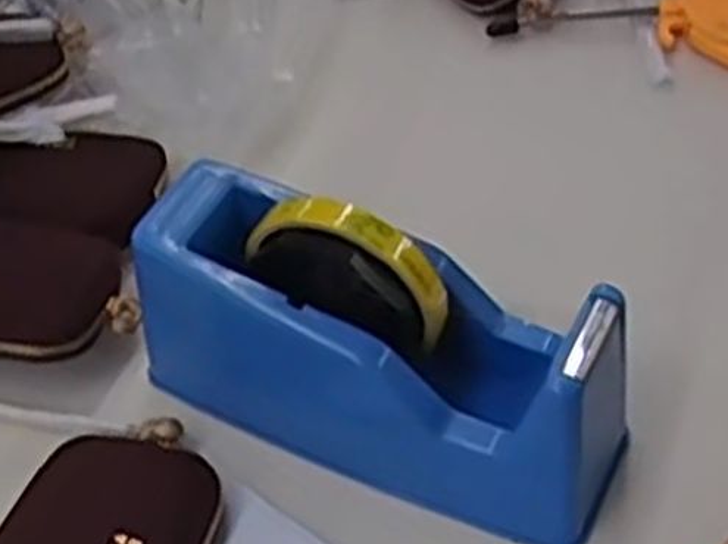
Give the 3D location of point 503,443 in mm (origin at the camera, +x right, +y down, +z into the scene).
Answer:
(53, 65, 447)

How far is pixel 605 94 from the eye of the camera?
0.659 m

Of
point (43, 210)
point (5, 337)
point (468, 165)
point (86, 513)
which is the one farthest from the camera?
point (468, 165)

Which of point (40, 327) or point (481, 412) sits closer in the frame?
point (481, 412)

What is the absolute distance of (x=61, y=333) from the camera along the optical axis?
20.42 inches

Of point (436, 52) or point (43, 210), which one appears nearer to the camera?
point (43, 210)

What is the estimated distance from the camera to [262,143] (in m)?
0.616

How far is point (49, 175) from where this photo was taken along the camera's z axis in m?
0.600

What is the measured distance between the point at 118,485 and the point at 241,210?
0.125 meters

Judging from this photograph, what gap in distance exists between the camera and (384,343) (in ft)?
1.470

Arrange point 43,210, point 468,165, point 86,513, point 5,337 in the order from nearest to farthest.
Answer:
point 86,513 < point 5,337 < point 43,210 < point 468,165

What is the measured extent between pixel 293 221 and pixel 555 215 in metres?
0.253

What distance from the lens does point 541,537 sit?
18.22 inches

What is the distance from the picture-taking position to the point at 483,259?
68.1 cm

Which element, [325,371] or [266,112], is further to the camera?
[266,112]

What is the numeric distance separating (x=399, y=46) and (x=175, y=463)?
0.313m

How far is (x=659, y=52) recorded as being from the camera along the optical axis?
0.668 meters

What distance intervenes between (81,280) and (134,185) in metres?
0.078

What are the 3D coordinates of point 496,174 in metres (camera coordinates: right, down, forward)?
(0.074, -0.055, 0.661)

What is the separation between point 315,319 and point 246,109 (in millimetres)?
192

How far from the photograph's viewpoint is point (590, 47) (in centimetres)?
68.0

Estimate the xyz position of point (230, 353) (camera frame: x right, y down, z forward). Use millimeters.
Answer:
(-56, 34, 489)

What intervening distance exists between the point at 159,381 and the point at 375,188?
194 mm
